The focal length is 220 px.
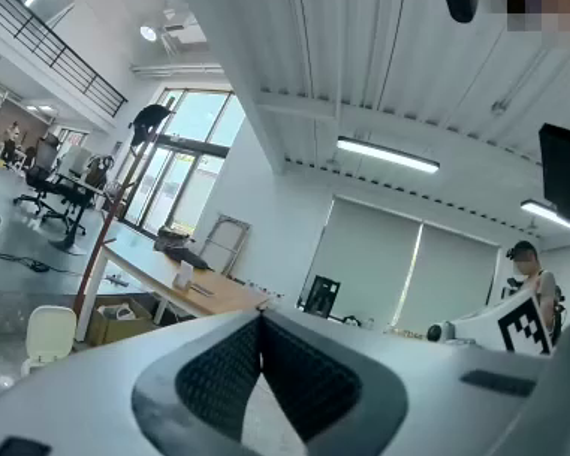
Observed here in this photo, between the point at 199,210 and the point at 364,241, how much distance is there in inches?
136.79

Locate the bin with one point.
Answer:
[51, 335]

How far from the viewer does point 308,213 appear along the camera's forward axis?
4213mm

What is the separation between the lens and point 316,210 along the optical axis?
4.205 metres

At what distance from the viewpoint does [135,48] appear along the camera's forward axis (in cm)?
483.6

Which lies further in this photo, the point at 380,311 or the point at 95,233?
the point at 380,311

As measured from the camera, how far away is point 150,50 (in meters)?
4.945

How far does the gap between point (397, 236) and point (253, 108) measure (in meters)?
3.290

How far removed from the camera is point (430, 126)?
2108 mm

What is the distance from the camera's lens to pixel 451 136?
2.057 meters

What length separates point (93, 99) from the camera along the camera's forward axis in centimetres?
467.2

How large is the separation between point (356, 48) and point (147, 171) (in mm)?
5778

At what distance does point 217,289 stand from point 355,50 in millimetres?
2226

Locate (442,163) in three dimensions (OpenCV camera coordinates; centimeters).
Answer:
(213.3, -80.2, 268.7)

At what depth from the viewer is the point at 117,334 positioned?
1.266 meters

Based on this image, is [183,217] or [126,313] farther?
[183,217]

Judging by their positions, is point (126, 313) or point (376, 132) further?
point (376, 132)

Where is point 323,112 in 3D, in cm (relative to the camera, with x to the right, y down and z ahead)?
(45.8, -127.3, 231.9)
